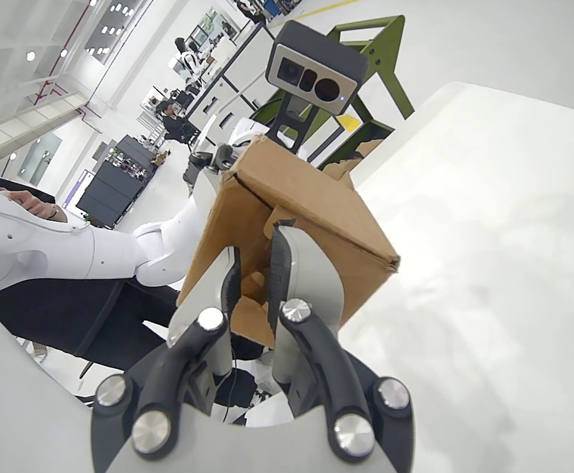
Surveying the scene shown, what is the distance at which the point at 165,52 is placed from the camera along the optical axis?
5.572 metres

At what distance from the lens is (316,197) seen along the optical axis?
0.147 m

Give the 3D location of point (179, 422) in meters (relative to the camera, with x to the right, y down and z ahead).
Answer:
(-0.024, 0.042, 0.057)

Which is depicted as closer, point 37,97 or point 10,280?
point 10,280

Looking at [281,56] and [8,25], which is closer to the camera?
[281,56]

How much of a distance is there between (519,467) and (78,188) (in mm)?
6343

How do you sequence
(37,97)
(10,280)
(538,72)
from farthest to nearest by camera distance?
(37,97) → (538,72) → (10,280)

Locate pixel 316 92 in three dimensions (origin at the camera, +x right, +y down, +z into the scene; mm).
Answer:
(23, -117, 224)

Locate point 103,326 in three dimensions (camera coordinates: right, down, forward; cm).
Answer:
(-53.0, 25.9, 71.3)

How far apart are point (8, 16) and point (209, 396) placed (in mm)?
6449

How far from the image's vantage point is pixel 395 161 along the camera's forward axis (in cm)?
61.2

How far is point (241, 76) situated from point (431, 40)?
1.480 meters

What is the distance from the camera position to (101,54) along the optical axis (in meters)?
5.366

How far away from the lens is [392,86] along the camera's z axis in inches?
25.28

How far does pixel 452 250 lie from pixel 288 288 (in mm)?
413

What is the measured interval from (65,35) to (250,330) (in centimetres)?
759.9

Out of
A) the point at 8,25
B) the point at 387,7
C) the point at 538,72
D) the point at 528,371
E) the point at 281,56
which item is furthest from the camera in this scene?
the point at 8,25

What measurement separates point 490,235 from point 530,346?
0.157 meters

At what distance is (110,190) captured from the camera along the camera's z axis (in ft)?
12.125

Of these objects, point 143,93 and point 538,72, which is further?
point 143,93

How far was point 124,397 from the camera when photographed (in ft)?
0.203

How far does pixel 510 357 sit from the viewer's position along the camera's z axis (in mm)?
309

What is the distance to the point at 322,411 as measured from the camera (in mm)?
63
